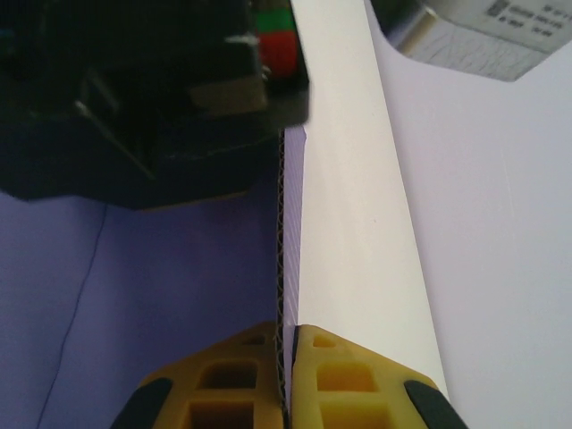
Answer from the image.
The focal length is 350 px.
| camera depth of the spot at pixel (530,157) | 375 millimetres |
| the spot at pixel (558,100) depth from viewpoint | 349 millimetres |
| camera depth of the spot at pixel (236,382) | 73 millimetres |
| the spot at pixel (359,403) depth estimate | 59 millimetres |
